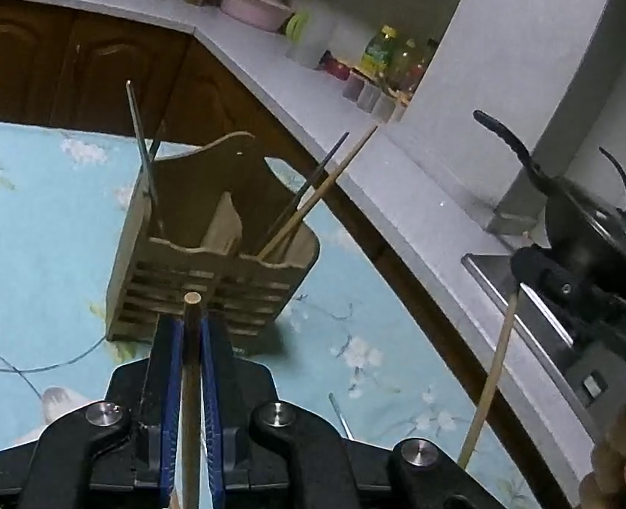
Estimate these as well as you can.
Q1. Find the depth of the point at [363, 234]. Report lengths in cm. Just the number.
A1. 75.7

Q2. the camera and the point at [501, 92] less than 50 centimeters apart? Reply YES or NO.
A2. NO

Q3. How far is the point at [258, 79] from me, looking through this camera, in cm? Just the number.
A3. 101.3

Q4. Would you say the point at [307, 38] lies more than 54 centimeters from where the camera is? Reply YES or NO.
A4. YES

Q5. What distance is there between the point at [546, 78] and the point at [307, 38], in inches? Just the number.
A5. 30.2

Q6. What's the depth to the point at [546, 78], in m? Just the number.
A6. 0.809

